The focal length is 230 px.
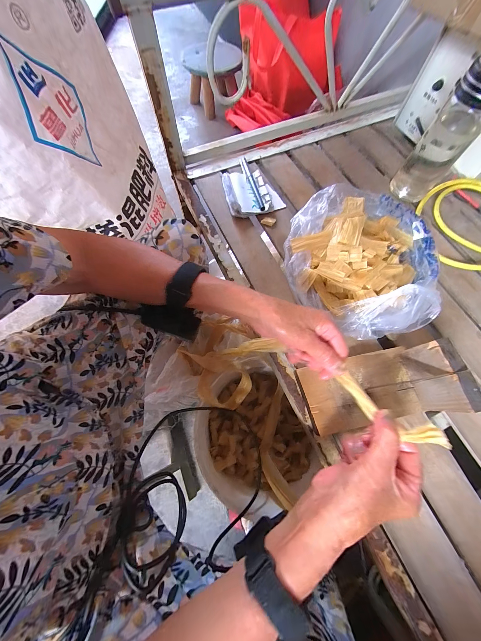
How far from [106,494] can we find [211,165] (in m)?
0.559

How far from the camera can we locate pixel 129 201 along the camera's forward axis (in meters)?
0.374

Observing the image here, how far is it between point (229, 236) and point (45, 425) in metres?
0.351

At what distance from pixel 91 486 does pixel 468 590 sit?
420 mm

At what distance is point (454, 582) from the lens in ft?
0.827

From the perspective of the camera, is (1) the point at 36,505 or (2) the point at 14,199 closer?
(1) the point at 36,505

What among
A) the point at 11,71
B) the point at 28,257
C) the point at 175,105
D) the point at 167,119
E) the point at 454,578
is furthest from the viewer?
the point at 175,105

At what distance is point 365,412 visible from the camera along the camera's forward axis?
23.8cm

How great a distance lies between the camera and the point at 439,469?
0.956 feet

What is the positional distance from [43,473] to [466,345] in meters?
0.548

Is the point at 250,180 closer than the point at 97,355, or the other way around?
the point at 97,355

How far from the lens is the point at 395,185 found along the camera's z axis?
470 millimetres

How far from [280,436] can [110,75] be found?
0.698 m

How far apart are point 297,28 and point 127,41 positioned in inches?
32.20

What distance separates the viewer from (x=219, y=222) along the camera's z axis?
41.9cm

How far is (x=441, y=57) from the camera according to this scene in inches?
15.73

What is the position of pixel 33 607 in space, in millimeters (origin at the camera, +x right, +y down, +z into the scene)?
(-155, 216, 174)

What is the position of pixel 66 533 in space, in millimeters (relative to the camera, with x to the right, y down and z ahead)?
(-160, 196, 213)

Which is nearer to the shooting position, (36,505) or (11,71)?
(36,505)

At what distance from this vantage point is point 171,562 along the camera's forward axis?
256 millimetres

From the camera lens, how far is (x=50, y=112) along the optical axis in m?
0.253

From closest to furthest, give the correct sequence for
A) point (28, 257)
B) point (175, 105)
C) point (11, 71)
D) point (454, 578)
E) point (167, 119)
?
point (28, 257) → point (11, 71) → point (454, 578) → point (167, 119) → point (175, 105)

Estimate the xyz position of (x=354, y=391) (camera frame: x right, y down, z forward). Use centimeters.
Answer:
(12.1, 7.6, 24.5)
